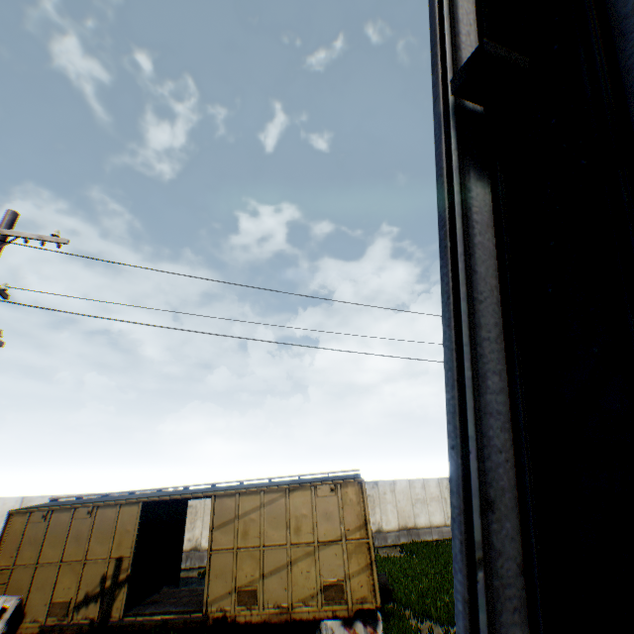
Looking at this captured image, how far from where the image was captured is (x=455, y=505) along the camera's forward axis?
1.50 metres

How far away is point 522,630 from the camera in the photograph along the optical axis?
1.36 m

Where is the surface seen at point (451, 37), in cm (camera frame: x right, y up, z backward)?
(85, 177, -200)

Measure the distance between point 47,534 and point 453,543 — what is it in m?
15.2

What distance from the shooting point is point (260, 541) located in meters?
10.0

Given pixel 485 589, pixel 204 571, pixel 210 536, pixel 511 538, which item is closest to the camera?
pixel 485 589

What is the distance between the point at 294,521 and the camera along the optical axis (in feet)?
33.3

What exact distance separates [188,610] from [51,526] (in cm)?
592

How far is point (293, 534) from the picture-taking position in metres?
9.98

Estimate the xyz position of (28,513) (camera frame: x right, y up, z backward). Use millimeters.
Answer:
(-10405, -7085, -11422)

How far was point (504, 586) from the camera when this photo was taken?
1.37 meters

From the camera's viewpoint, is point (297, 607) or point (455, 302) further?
point (297, 607)

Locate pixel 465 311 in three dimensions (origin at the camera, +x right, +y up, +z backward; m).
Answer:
(0.75, 0.03, -1.60)

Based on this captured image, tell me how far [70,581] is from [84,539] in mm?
1131

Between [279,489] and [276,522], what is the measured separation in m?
0.92

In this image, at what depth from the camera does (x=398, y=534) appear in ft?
66.9

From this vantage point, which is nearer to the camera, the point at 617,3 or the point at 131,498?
the point at 617,3

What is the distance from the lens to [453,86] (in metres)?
1.85

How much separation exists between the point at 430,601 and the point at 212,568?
25.7 ft

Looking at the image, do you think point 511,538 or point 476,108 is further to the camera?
point 476,108

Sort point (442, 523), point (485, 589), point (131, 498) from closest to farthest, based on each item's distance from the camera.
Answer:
point (485, 589) → point (131, 498) → point (442, 523)

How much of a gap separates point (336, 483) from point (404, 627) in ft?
14.4

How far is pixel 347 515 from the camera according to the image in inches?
395
